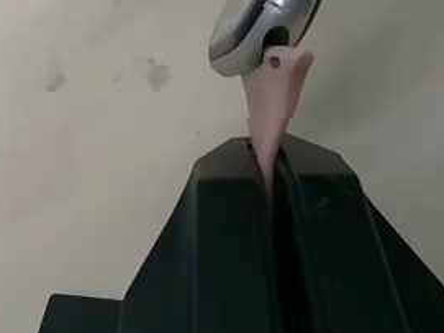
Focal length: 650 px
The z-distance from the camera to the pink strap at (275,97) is 9.2 centimetres.
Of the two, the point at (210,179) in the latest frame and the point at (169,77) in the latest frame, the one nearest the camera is the point at (210,179) in the latest frame.
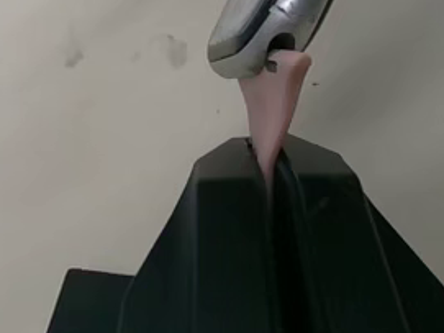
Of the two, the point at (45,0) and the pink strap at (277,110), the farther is the point at (45,0).
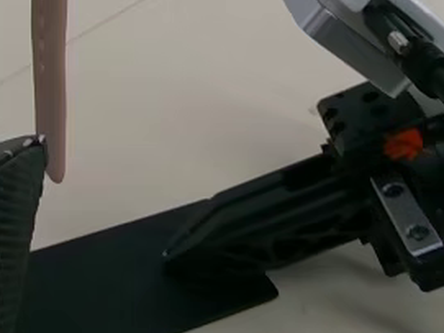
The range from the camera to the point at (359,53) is 19.0 centimetres.
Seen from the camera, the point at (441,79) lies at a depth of 16.7 centimetres.
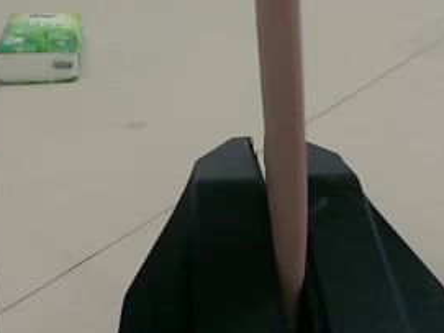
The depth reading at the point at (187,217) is 7.3 centimetres.
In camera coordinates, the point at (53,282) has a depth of 27.1 centimetres.
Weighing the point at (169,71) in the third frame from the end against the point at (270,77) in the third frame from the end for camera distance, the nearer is the point at (270,77) in the third frame from the end.
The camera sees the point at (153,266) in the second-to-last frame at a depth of 25.0 centimetres.
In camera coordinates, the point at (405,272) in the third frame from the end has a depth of 7.1 centimetres.
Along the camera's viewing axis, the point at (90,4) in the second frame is 28.0 centimetres out.
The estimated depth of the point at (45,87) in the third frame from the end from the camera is 26.9 centimetres.
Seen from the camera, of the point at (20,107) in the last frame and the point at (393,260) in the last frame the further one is the point at (20,107) in the last frame.
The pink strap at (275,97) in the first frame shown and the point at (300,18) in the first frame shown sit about 1.6 centimetres from each other.
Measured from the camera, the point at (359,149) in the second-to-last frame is 20.5 centimetres away.
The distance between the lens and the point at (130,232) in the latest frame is 30.0 centimetres.
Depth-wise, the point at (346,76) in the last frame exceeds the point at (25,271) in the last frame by 17.8 centimetres.
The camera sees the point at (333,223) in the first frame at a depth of 7.2 centimetres.
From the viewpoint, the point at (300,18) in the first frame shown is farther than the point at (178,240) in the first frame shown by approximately 2.6 centimetres.
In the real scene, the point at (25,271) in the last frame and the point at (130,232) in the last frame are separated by 4.9 centimetres, point to point.
